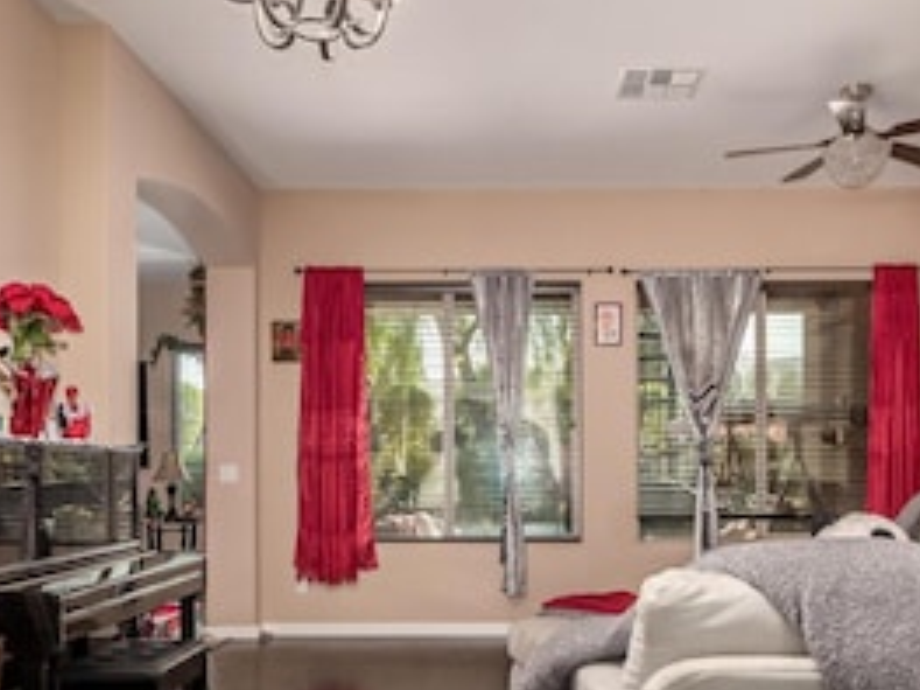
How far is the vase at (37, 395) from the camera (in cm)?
317.5
